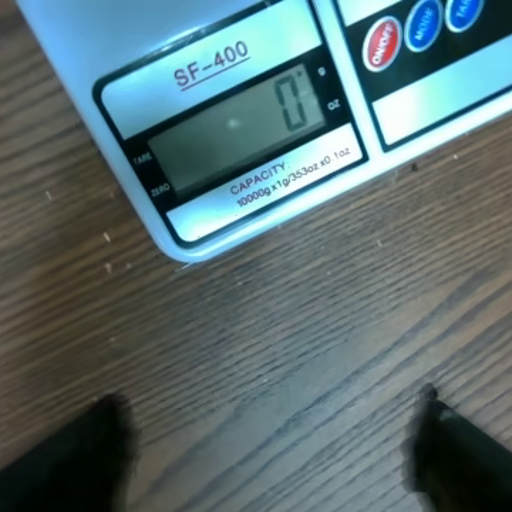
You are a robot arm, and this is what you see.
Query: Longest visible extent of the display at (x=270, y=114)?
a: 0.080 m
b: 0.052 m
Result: b
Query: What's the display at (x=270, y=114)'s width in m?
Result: 0.020 m.
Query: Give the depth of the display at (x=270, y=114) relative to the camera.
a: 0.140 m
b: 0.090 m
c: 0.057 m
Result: a
